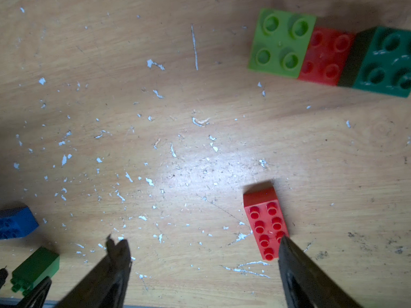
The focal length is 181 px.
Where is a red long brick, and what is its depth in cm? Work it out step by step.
Pixel: (266, 223)
Edges: (251, 229), (283, 218)
Apparent size = √((283 - 251)² + (229 - 218)²) = 34 px
Real size ≈ 3.1 cm
Depth = focal length · real size / apparent size = 181 · 3.1 / 34 = 16.5 cm
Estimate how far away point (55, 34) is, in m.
0.165
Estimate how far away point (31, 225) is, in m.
0.245
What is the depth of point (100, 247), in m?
0.247
